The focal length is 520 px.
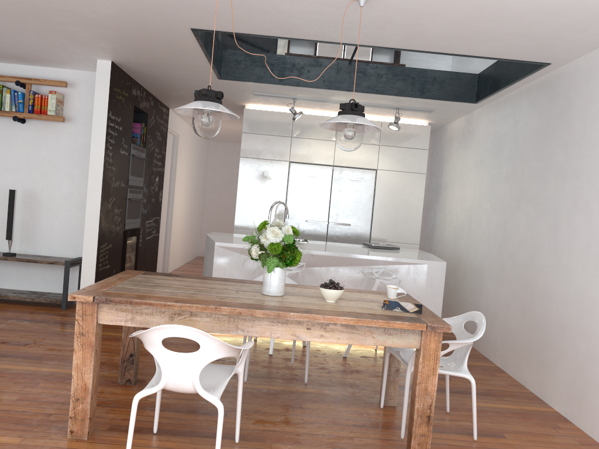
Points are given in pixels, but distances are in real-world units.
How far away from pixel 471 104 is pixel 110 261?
4.19 m

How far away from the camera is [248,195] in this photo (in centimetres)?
662

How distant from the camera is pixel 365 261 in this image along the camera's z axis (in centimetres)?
477

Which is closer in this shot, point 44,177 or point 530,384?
point 530,384

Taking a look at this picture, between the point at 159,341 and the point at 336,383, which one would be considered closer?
the point at 159,341

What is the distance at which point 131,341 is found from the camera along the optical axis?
3374 millimetres

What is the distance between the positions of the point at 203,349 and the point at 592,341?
2.50 m

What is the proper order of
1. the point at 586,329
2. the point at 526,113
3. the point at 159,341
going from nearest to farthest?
1. the point at 159,341
2. the point at 586,329
3. the point at 526,113

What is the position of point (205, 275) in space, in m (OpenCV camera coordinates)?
(-0.93, 0.50, 5.09)

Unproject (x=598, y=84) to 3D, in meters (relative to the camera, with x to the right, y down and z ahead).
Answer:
(2.00, -0.94, 3.47)

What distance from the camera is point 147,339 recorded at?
230 centimetres

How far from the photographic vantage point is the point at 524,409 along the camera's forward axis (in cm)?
359

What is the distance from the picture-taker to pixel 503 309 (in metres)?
4.61

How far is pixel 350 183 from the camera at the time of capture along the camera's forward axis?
21.8ft

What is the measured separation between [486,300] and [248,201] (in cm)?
311

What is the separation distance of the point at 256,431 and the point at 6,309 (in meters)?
3.46

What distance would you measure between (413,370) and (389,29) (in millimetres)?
2230

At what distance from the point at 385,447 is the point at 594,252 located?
6.04 feet

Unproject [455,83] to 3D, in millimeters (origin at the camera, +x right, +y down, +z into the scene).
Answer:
(1631, -1472, 5407)

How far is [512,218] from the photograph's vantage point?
4.60 meters

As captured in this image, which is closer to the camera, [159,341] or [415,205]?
[159,341]

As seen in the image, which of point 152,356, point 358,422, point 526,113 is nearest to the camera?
point 358,422

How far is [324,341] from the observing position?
262cm
